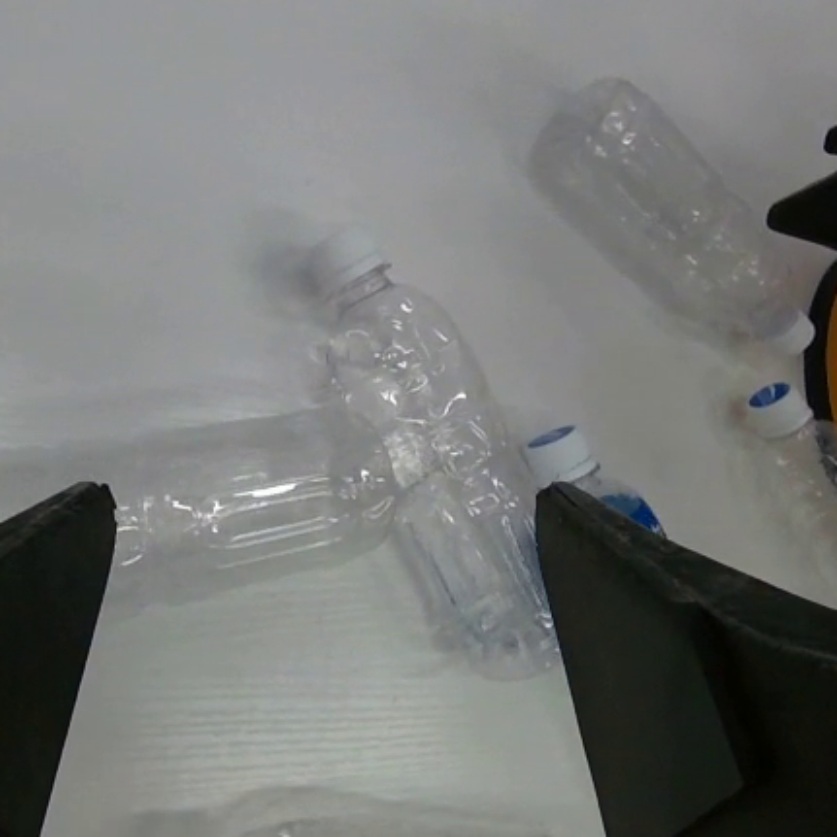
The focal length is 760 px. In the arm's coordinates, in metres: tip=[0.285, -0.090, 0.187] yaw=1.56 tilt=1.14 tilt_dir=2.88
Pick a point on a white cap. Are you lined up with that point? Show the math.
White cap: at (779, 410)
Going straight down, the gripper lands at: (134, 523)
Offset right in the picture ≈ 0.365 m
Offset up in the picture ≈ 0.067 m
Picture right, in the arm's axes = (cos(yaw), sin(yaw)) = (cos(1.56), sin(1.56)) = (0.011, 1.000)
Picture up, in the arm's axes = (-sin(yaw), cos(yaw)) = (-1.000, 0.011)
Move = offset right × picture right + offset up × picture up = 0.365 × (0.011, 1.000) + 0.067 × (-1.000, 0.011) = (-0.063, 0.366) m
Target = tip + move = (0.285, -0.090) + (-0.063, 0.366) = (0.222, 0.276) m
Distance to move = √((-0.063)² + 0.366²) = 0.371 m
Lined up (within 0.02 m)? 0.371 ≥ 0.02, so no
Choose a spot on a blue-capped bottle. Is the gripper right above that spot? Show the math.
Blue-capped bottle: at (558, 457)
Going straight down, the gripper lands at: (134, 523)
Offset right in the picture ≈ 0.189 m
Offset up in the picture ≈ 0.031 m
Picture right, in the arm's axes = (cos(yaw), sin(yaw)) = (cos(1.56), sin(1.56)) = (0.011, 1.000)
Picture up, in the arm's axes = (-sin(yaw), cos(yaw)) = (-1.000, 0.011)
Move = offset right × picture right + offset up × picture up = 0.189 × (0.011, 1.000) + 0.031 × (-1.000, 0.011) = (-0.029, 0.189) m
Target = tip + move = (0.285, -0.090) + (-0.029, 0.189) = (0.256, 0.099) m
Distance to move = √((-0.029)² + 0.189²) = 0.191 m
Lined up (within 0.02 m)? 0.191 ≥ 0.02, so no
